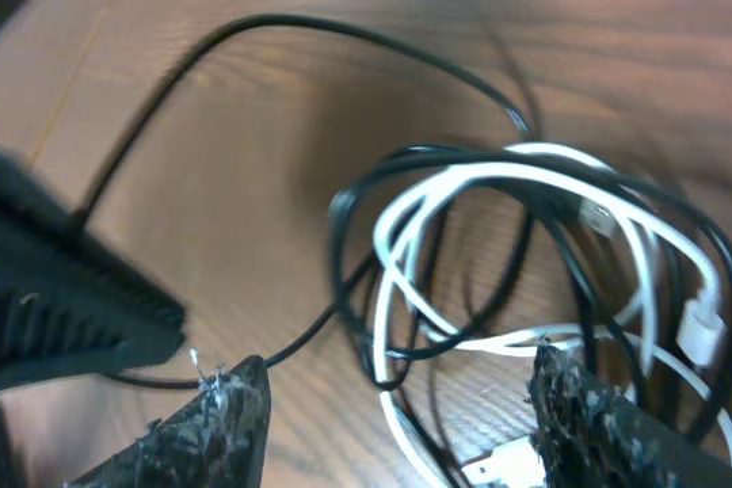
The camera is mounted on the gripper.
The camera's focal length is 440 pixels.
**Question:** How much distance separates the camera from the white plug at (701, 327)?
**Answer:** 12.9cm

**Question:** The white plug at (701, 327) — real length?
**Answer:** 1.8cm

